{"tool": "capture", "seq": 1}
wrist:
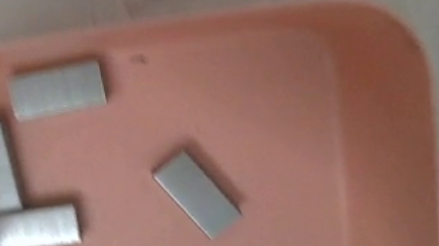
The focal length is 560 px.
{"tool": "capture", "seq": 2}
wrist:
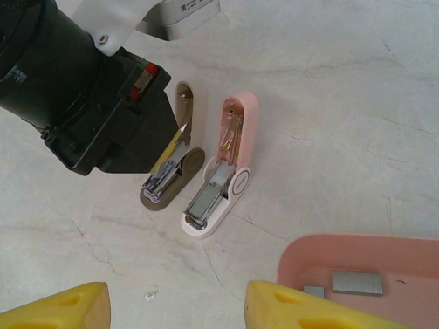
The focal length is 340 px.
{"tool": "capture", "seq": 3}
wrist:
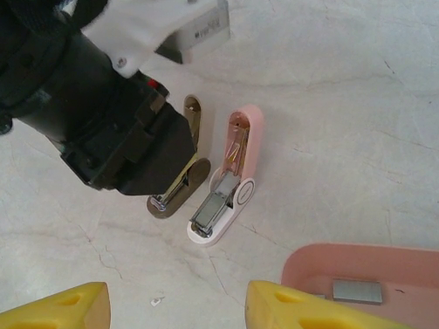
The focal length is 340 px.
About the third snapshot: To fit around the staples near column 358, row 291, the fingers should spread 1.3 centimeters.
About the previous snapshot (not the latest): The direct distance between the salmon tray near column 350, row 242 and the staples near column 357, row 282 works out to 3.4 centimeters.
